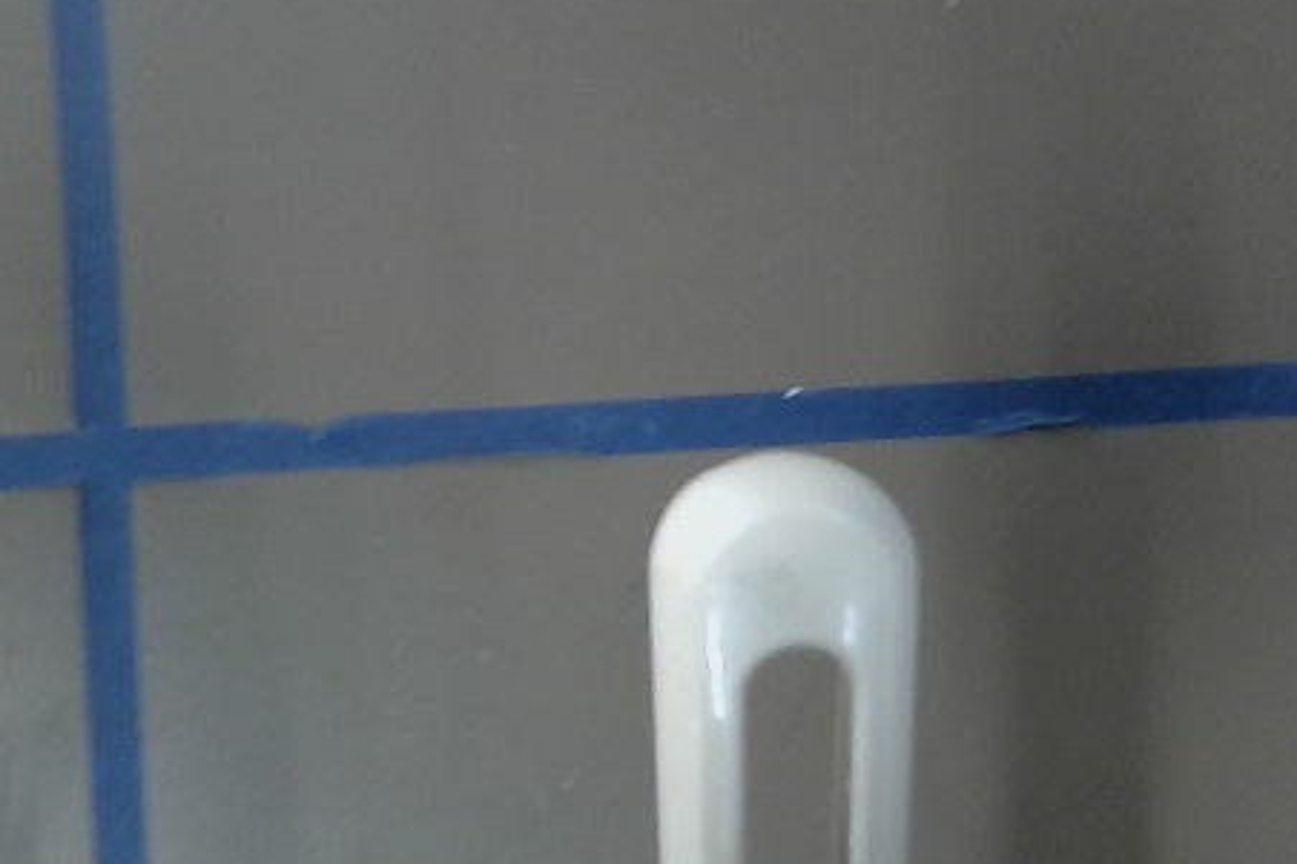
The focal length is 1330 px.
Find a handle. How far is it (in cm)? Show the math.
Location: (784, 552)
Edge pixels: (661, 835), (905, 835)
Size in the image = 905 − 661 = 244 px
Physical size ≈ 2.5 cm
Depth = focal length × physical size / size in the image = 1330 × 2.5 / 244 = 13.6 cm
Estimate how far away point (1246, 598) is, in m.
0.243
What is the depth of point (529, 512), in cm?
24.5
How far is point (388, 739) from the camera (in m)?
0.247
